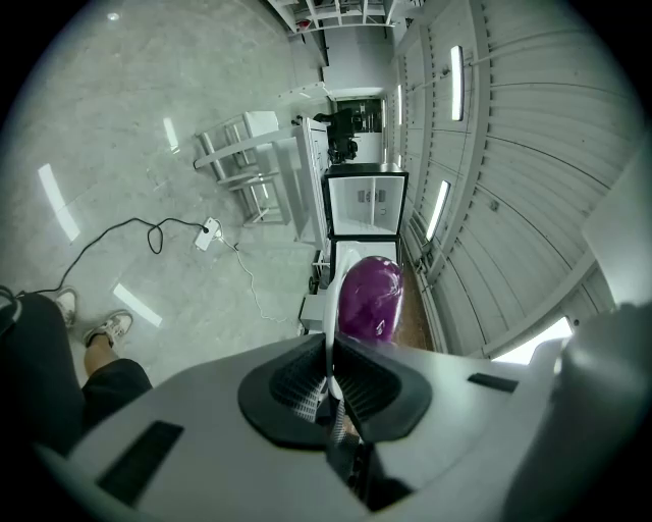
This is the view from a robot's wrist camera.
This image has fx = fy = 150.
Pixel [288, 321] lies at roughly 223 cm from the camera.
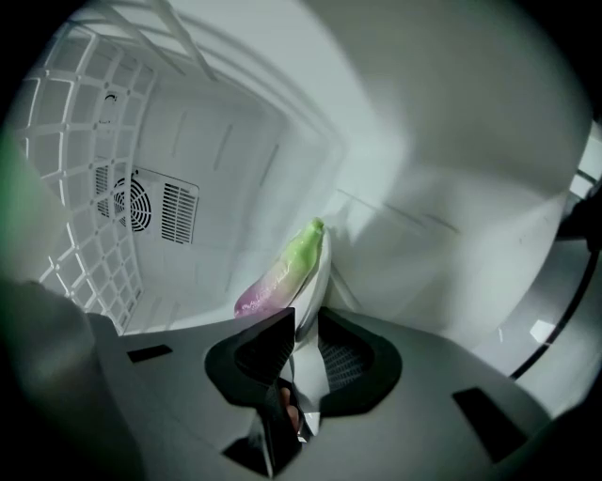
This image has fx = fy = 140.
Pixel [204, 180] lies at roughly 15 cm from the camera.
